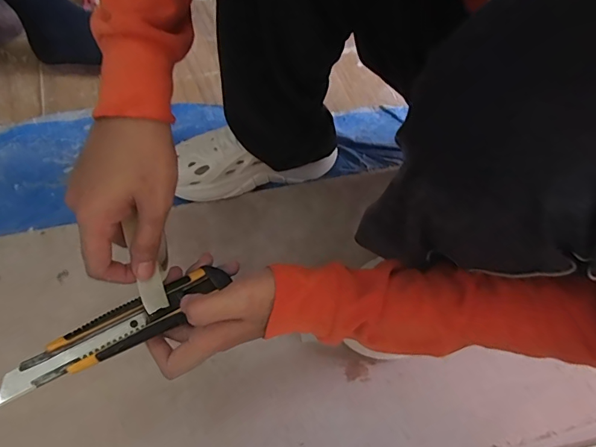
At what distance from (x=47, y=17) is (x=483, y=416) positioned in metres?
0.831

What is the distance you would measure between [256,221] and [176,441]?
0.286 meters

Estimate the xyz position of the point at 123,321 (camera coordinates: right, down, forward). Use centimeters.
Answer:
(-12.6, 7.1, 29.2)

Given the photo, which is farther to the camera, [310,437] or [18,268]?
[18,268]

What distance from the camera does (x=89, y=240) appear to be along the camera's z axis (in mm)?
260

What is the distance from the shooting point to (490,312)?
0.297 metres

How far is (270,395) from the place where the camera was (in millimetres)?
477

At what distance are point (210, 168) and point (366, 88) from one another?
36.2cm

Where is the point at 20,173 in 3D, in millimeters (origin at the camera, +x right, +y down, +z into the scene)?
(-423, -77, 604)

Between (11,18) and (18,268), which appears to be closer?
(18,268)

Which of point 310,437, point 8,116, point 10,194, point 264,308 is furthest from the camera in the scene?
point 8,116

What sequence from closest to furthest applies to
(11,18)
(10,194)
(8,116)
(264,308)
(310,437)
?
(264,308), (310,437), (10,194), (8,116), (11,18)

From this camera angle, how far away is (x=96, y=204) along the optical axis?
0.256 metres

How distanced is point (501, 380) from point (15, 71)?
89.5cm

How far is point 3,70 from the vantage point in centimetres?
70.7

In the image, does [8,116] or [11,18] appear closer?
[8,116]

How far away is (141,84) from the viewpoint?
0.250 m

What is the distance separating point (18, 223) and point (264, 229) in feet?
1.181

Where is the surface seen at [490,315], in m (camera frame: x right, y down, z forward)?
(0.130, 0.063, 0.299)

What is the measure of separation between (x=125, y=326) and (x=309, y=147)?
374mm

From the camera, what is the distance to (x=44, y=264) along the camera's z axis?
52.2 cm

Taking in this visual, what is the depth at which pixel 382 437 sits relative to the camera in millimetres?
470

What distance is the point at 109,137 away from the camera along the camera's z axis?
25.5 centimetres
